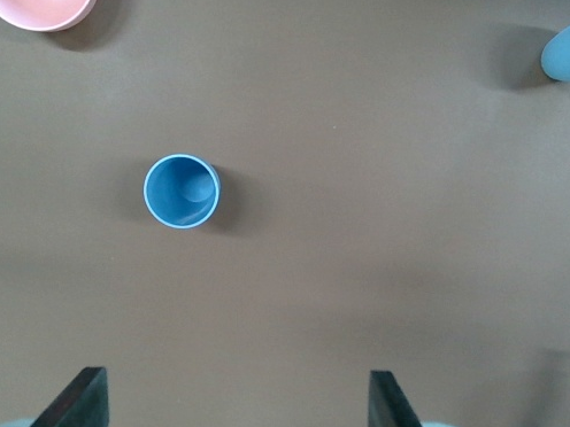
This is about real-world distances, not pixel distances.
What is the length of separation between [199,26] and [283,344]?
0.428m

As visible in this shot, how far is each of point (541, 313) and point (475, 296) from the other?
0.328 feet

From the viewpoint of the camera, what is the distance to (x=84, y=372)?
0.140 m

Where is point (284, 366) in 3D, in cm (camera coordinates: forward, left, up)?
(61.9, 0.1, -21.4)

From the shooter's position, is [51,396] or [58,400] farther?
[51,396]

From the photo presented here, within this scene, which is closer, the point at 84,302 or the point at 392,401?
the point at 392,401

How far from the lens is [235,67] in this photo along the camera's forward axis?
21.61 inches

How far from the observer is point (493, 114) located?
22.54 inches

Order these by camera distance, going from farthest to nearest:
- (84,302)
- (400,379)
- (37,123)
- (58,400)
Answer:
(400,379)
(84,302)
(37,123)
(58,400)

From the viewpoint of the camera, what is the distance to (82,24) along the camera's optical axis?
533 mm

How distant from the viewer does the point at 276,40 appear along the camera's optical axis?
0.546m

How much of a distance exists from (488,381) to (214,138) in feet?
1.680

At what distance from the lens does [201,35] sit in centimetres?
54.1

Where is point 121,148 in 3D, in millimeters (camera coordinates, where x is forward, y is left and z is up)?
(559, 209, 83)

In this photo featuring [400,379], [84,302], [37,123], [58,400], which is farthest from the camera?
[400,379]

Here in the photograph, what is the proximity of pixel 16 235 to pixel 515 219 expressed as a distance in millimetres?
660

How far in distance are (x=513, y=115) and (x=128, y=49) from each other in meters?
0.490

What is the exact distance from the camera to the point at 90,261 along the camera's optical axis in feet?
1.908

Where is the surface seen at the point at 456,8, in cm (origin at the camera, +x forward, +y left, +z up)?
(54.9, -20.9, 25.1)

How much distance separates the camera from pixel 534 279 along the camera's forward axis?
612 millimetres

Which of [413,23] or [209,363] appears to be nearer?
[413,23]

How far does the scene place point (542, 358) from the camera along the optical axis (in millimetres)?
633

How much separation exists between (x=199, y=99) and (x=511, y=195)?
42.4 centimetres
